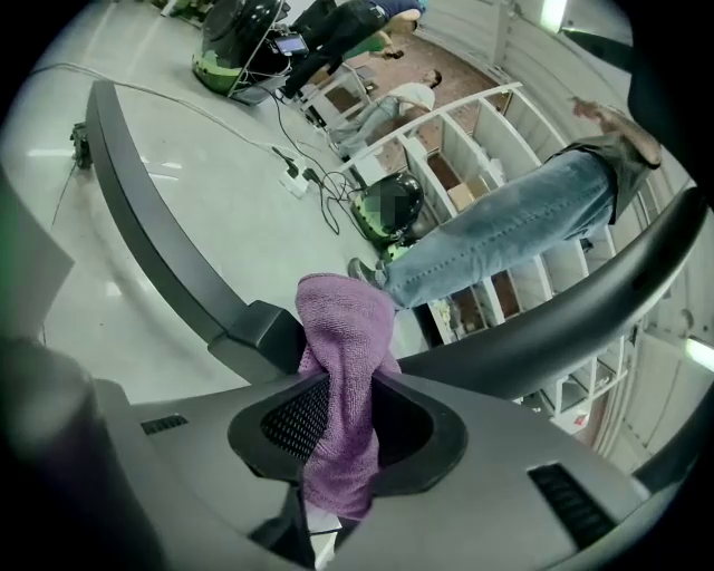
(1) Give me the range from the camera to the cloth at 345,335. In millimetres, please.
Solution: 104 millimetres
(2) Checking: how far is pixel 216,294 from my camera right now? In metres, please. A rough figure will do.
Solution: 0.09 metres
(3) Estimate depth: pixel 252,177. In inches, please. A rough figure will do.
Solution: 13 inches
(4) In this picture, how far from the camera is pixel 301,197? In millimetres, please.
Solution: 515 millimetres
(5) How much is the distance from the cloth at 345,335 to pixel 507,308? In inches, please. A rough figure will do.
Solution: 83 inches
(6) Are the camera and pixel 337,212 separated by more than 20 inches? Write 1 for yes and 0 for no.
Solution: 1
